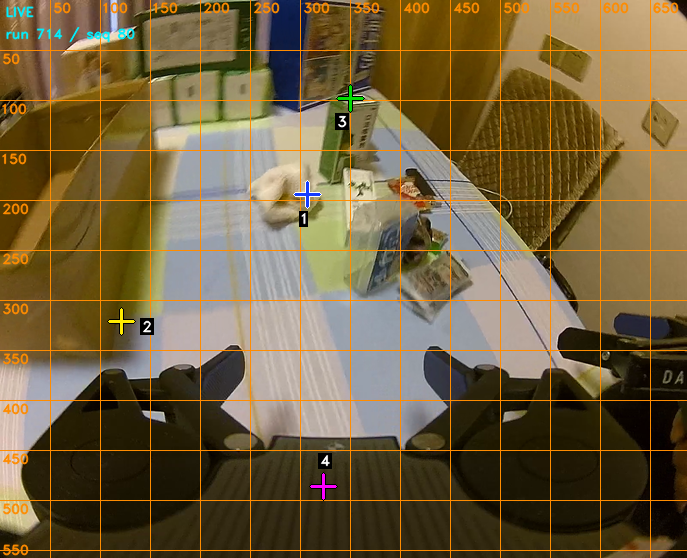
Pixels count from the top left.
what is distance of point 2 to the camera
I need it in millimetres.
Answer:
239
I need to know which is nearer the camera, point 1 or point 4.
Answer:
point 4
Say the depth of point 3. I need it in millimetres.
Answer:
353
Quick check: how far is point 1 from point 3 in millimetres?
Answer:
136
